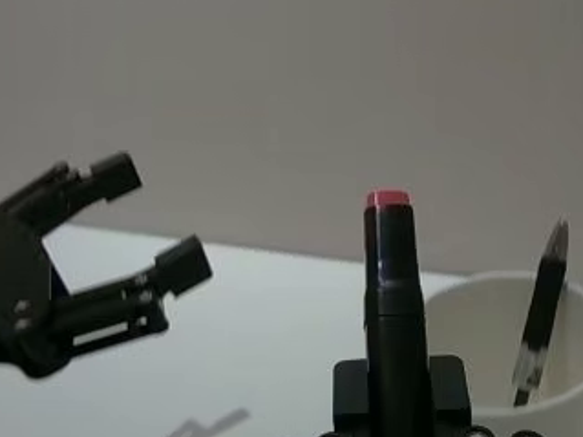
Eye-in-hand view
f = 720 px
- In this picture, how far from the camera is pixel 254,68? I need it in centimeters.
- That's 53.9cm.
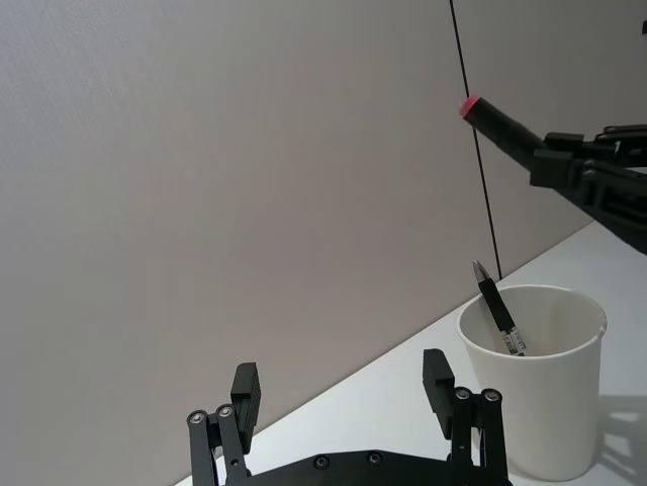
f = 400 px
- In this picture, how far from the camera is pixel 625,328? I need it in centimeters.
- That's 39.3cm.
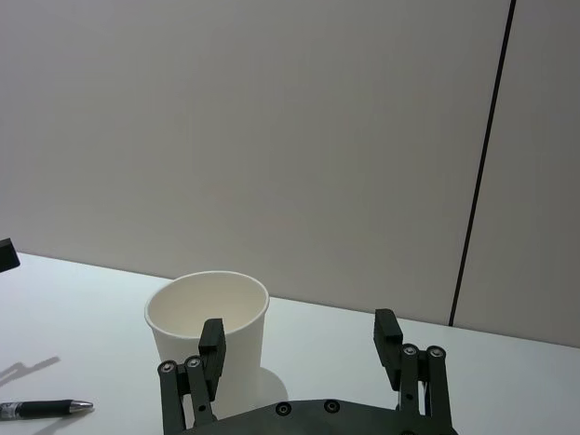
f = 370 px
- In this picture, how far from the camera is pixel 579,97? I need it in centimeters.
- That's 32.5cm.
